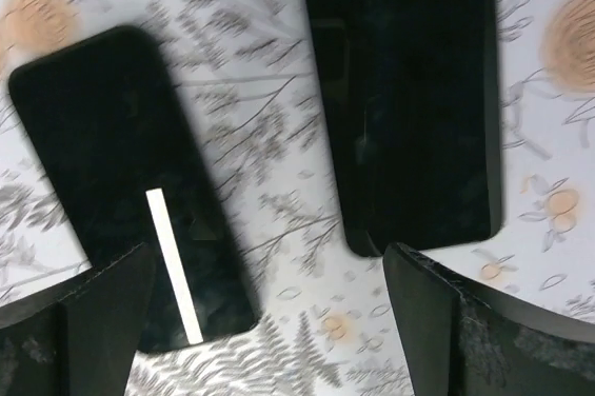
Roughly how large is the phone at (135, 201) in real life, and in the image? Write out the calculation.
True size: about 14.5 cm
Opposite edges: (73, 45), (192, 343)
Apparent size = sqrt((192 - 73)^2 + (343 - 45)^2) = 321 px
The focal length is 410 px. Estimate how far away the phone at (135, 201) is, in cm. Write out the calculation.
Depth = focal length * true size / apparent size = 410 * 14.5 / 321 = 18.5 cm
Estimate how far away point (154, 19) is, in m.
0.168
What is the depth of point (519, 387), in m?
0.070
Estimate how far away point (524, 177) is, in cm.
17.7
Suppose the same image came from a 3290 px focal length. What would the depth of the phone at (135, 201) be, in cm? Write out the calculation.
Depth = focal length * true size / apparent size = 3290 * 14.5 / 321 = 148.6 cm
